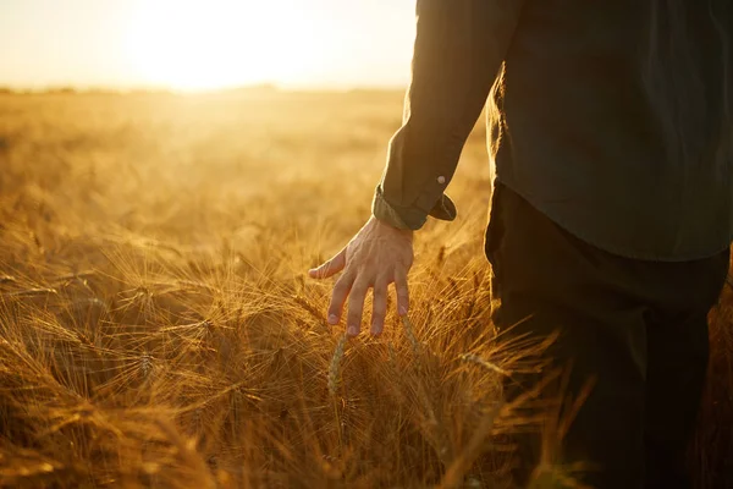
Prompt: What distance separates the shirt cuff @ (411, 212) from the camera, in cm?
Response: 136.3

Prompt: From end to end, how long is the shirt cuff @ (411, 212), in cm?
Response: 12.5

